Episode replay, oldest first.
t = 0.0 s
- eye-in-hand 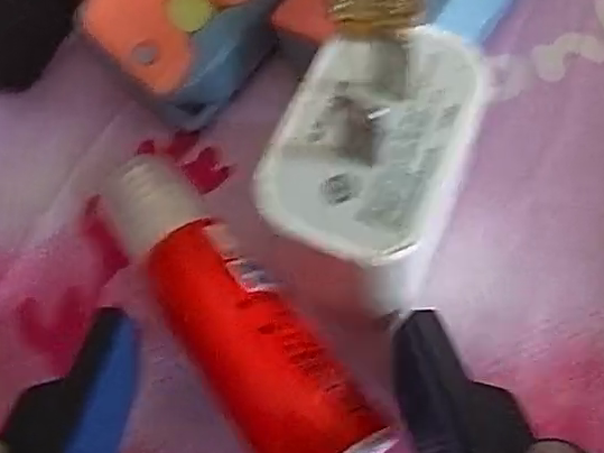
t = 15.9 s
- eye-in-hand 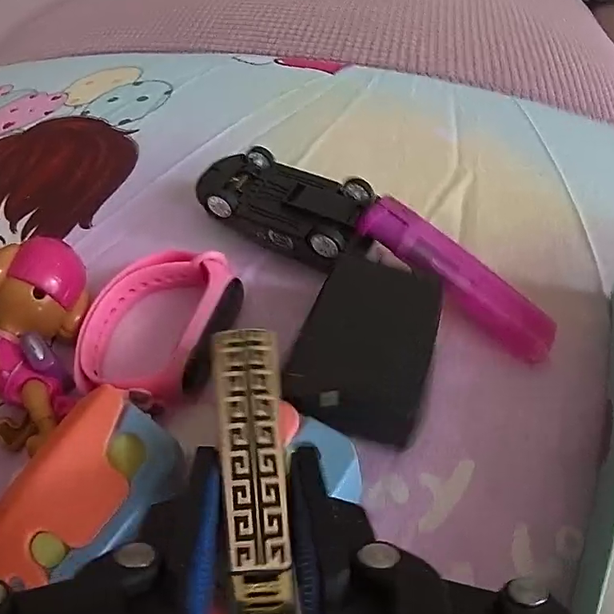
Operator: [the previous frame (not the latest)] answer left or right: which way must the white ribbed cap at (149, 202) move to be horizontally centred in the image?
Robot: right
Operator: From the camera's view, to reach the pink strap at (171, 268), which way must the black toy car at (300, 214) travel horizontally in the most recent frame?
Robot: left
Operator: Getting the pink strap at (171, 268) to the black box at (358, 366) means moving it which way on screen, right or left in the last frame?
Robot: right
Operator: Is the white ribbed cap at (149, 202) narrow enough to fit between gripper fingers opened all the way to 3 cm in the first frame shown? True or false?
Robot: true
